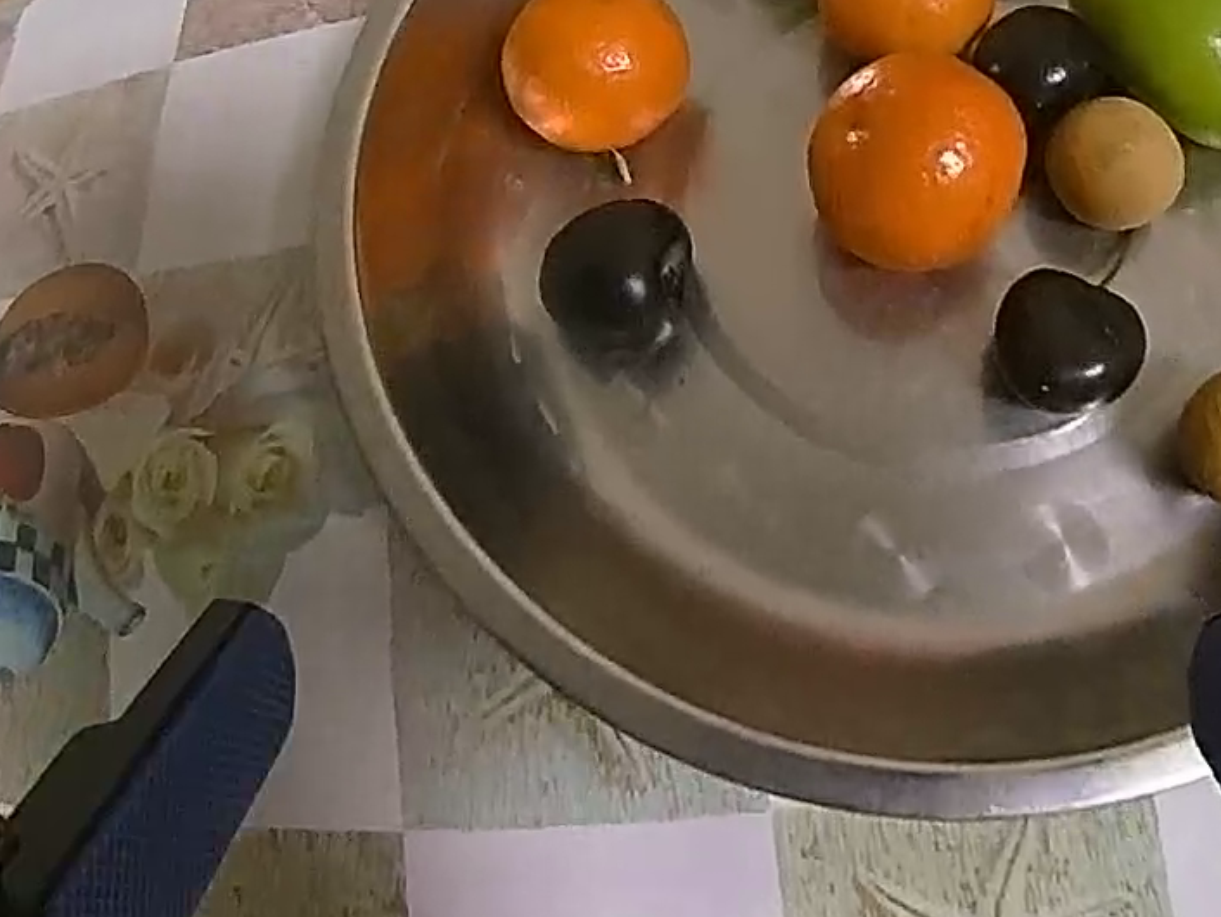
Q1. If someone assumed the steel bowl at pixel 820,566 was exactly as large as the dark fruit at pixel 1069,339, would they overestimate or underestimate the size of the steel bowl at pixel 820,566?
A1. underestimate

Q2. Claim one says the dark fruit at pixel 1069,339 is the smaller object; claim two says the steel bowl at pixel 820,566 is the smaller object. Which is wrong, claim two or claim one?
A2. claim two

